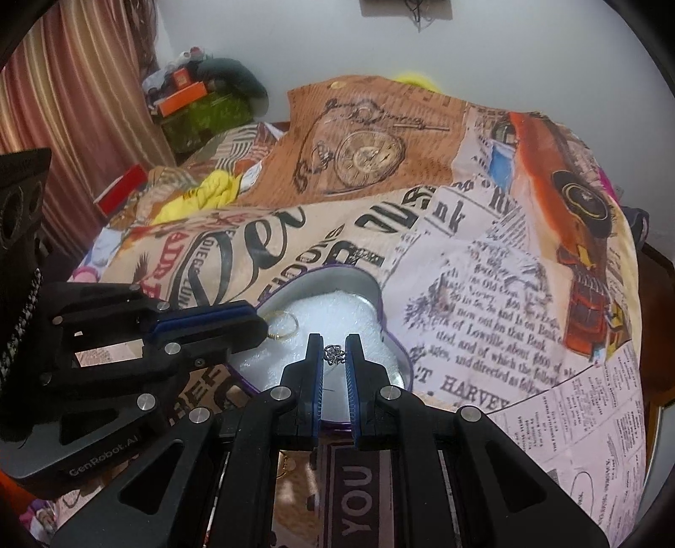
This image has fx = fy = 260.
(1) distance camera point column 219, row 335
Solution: 11.0 cm
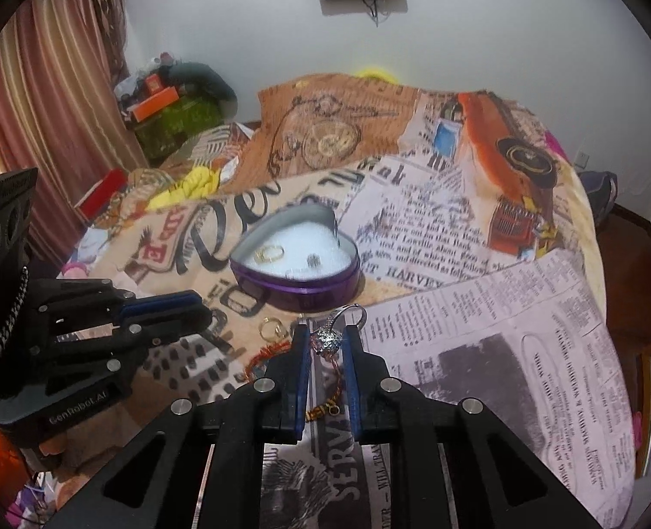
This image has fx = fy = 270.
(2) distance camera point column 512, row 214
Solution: 23.8 cm
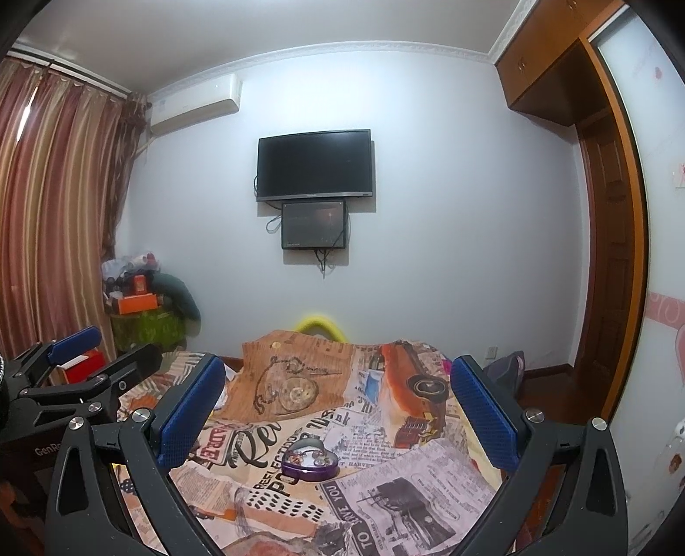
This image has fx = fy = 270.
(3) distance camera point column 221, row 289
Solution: 176.5 cm
